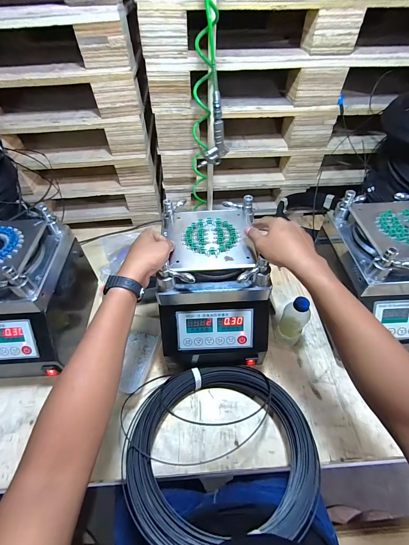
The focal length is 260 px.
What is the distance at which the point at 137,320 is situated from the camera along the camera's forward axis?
67.4 centimetres

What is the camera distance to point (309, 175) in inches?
38.23

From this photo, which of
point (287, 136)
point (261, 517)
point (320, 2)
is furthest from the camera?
point (287, 136)

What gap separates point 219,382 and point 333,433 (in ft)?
0.828

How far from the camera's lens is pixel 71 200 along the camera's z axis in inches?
40.79

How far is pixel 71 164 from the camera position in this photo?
87.8 cm

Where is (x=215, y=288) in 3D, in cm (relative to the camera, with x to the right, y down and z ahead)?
(1.9, 3.0, 47.2)

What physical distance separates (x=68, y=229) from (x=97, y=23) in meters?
0.524

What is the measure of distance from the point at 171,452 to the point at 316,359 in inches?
15.20

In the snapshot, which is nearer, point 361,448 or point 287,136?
point 361,448

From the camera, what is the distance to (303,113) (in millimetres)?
799

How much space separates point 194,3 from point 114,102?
0.319 m

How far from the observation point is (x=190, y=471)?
489mm

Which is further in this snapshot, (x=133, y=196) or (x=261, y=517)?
(x=133, y=196)

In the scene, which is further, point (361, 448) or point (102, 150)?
point (102, 150)

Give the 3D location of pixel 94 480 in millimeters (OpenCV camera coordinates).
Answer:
(-203, 384, 471)

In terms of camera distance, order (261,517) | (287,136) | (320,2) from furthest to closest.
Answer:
(287,136) > (320,2) > (261,517)

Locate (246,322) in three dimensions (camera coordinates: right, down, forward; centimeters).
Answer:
(8.4, 10.1, 51.5)

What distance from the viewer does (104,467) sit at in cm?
48.9

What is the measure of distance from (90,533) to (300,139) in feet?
5.513

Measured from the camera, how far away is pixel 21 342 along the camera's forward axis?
51.6 cm

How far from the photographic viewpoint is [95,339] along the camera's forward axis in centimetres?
32.8

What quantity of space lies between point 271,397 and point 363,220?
0.407 meters
